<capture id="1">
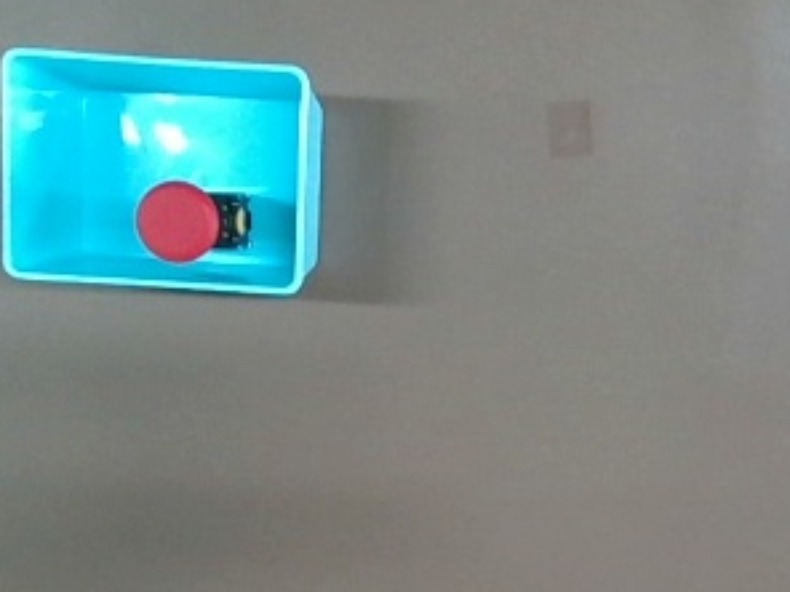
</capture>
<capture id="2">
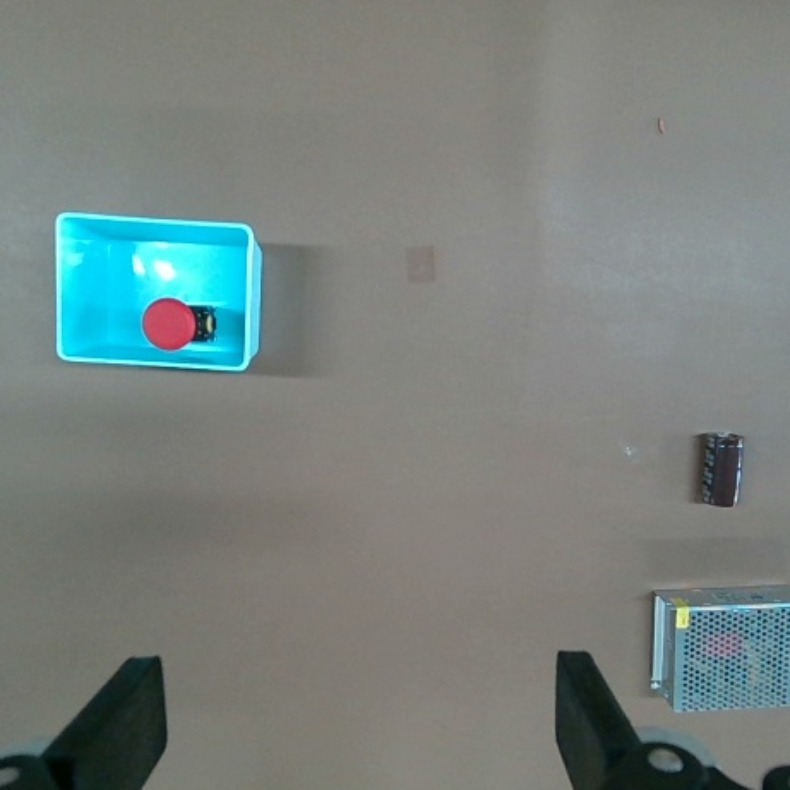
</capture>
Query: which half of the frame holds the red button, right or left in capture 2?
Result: left
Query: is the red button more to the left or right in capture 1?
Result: left
